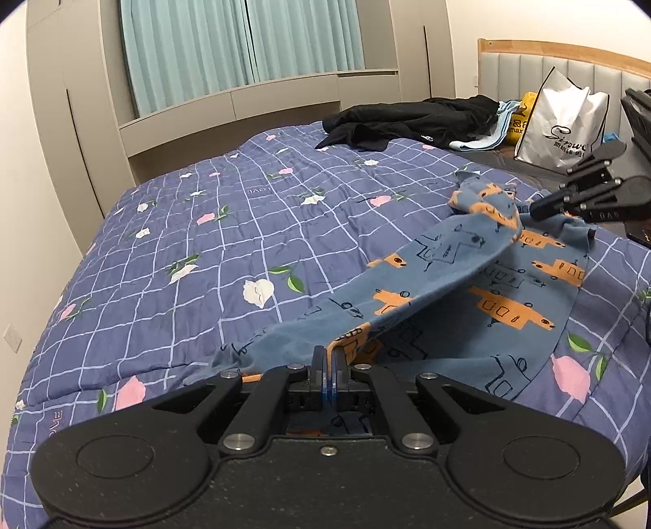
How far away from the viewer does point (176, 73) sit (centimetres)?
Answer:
I'd estimate 157.6 centimetres.
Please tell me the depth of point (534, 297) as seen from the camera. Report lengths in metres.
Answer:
0.269 metres.
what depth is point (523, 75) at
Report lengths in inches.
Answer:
It's about 44.8 inches away.
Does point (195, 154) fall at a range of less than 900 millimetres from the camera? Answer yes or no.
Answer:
no
